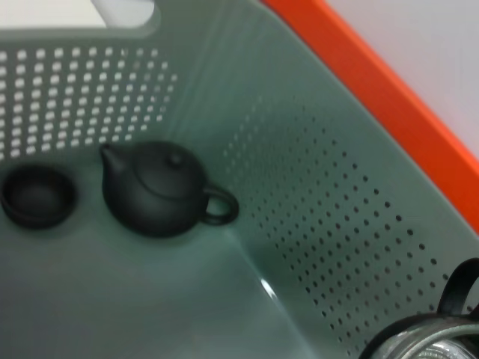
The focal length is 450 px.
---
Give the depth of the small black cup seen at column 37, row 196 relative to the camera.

Relative to the camera, the small black cup seen at column 37, row 196 sits at a depth of 31.2 centimetres.

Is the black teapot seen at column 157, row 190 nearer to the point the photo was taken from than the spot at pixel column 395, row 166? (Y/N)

N

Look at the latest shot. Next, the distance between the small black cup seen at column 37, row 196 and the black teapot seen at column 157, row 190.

The black teapot seen at column 157, row 190 lies at a distance from the small black cup seen at column 37, row 196 of about 8.1 centimetres.

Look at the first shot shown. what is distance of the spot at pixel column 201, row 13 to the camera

Relative to the camera, the spot at pixel column 201, row 13 sits at a depth of 29.2 centimetres.

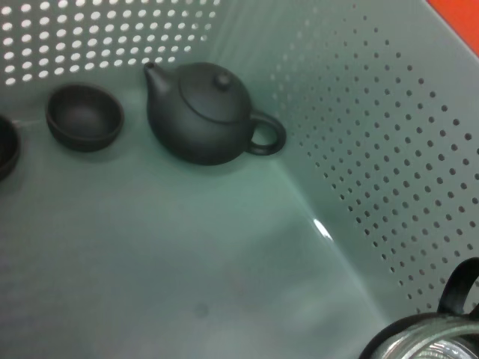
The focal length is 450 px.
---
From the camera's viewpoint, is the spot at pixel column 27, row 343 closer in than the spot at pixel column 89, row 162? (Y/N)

Y

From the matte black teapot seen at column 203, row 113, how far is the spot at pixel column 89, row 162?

The distance separating the matte black teapot seen at column 203, row 113 and the spot at pixel column 89, row 162 is roughly 8.4 centimetres.

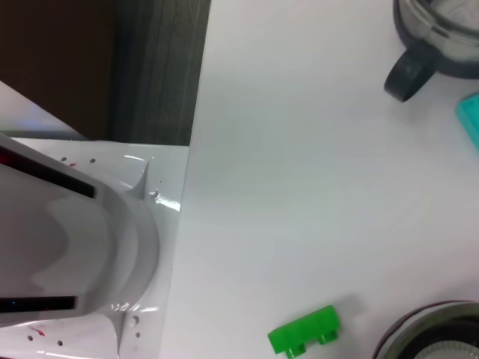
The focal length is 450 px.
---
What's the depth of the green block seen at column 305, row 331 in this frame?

The estimated depth of the green block seen at column 305, row 331 from the camera is 19.7 centimetres.

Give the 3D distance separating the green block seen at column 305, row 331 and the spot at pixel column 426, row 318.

The distance separating the green block seen at column 305, row 331 and the spot at pixel column 426, row 318 is roughly 5.0 centimetres.

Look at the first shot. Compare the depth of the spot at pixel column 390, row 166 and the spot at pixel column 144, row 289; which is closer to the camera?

Of the two, the spot at pixel column 390, row 166 and the spot at pixel column 144, row 289, the one nearest the camera is the spot at pixel column 390, row 166.

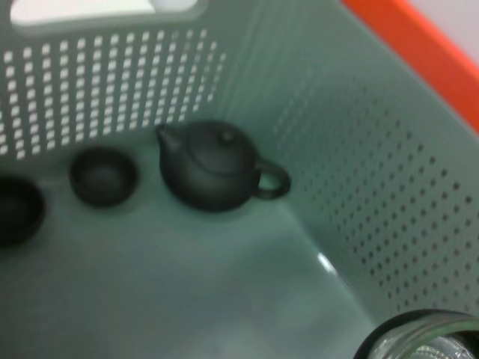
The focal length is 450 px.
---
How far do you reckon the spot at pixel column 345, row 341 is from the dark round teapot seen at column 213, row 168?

The spot at pixel column 345, row 341 and the dark round teapot seen at column 213, row 168 sit about 16.1 centimetres from each other.

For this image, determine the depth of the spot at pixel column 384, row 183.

From where the picture was taken, the spot at pixel column 384, row 183 is about 30.4 centimetres away.

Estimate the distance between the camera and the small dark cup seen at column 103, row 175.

The photo places the small dark cup seen at column 103, row 175 at a depth of 33.4 centimetres.

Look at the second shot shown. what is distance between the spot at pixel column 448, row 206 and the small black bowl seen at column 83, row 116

The small black bowl seen at column 83, row 116 lies at a distance from the spot at pixel column 448, row 206 of about 23.9 centimetres.

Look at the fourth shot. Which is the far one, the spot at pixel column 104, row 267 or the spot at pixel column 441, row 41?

Depth comparison of the spot at pixel column 104, row 267 and the spot at pixel column 441, row 41: the farther is the spot at pixel column 104, row 267.

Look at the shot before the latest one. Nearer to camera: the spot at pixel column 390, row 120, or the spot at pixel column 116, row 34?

Between the spot at pixel column 390, row 120 and the spot at pixel column 116, row 34, the one more in the foreground is the spot at pixel column 390, row 120.

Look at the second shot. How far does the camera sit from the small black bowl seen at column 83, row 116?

The small black bowl seen at column 83, row 116 sits 30.7 centimetres from the camera.

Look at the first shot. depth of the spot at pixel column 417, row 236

The spot at pixel column 417, row 236 sits 26.4 centimetres from the camera.

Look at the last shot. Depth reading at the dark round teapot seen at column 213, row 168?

The camera is separated from the dark round teapot seen at column 213, row 168 by 32.5 centimetres.

